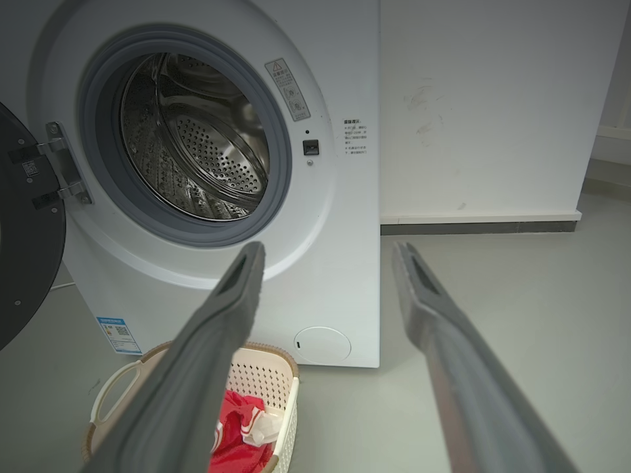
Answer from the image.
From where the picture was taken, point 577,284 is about 85cm away.
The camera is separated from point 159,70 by 79cm.
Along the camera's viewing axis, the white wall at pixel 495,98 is 91cm out.
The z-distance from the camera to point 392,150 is 102cm.
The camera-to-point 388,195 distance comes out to 110cm.
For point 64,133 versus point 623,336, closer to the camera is point 64,133.
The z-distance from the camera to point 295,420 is 51cm.
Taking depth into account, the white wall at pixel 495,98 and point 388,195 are 42cm apart.
